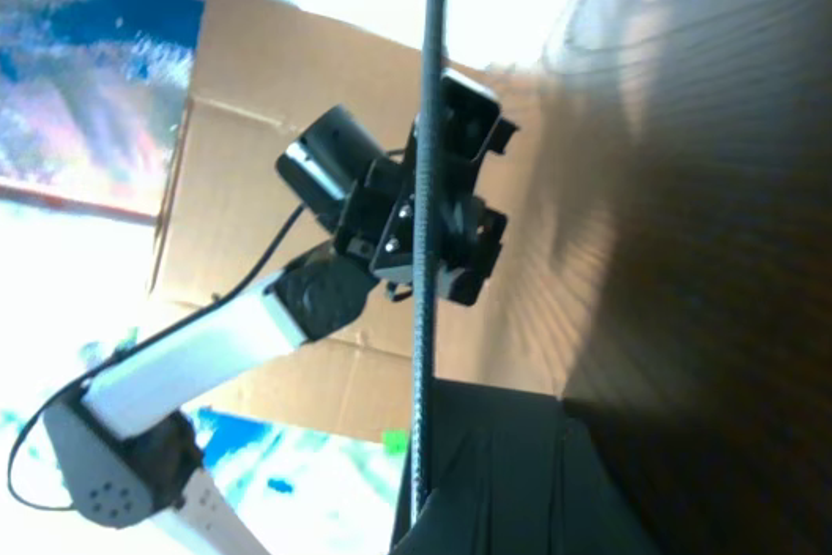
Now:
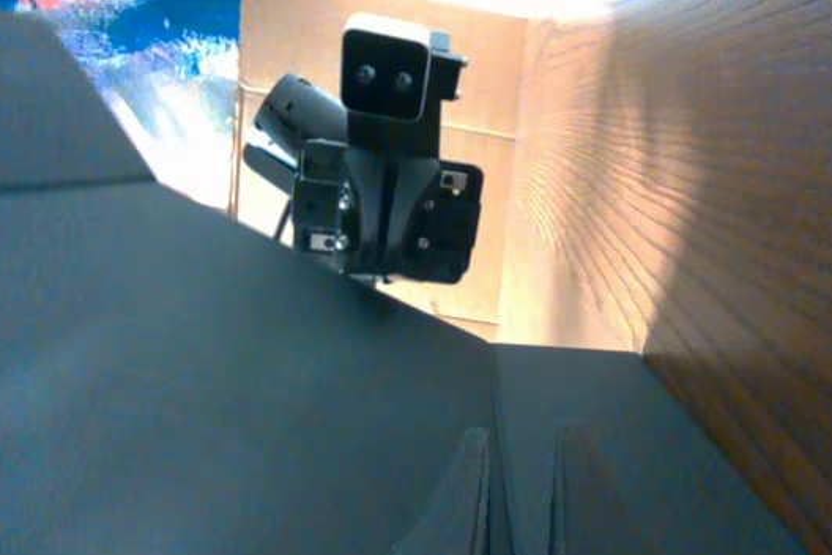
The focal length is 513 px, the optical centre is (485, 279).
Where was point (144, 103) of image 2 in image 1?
[81, 98]
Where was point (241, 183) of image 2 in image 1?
[178, 193]
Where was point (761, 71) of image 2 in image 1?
[675, 157]
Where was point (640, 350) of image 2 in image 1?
[559, 394]
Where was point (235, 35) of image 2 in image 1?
[192, 44]
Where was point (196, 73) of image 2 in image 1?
[144, 76]
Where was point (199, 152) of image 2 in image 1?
[136, 155]
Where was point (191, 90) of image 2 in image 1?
[137, 93]
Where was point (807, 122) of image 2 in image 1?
[706, 206]
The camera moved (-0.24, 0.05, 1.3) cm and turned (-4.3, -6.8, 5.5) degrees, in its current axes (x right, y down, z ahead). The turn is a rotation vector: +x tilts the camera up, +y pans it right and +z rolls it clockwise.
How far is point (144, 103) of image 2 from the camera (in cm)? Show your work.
Same point in image 1: (81, 98)
Lens distortion: small
With the camera's turn undone = (81, 98) rotated by (4.3, 6.8, -5.5) degrees = (147, 106)
Disparity in x = 147 - 144 = 3 px, too small to triangulate
Estimated depth ≈ 97.1 cm
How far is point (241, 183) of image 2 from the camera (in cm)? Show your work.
Same point in image 1: (178, 193)
Lens distortion: small
With the camera's turn undone = (178, 193) rotated by (4.3, 6.8, -5.5) degrees = (244, 185)
Disparity in x = 244 - 241 = 3 px, too small to triangulate
Estimated depth ≈ 100.6 cm
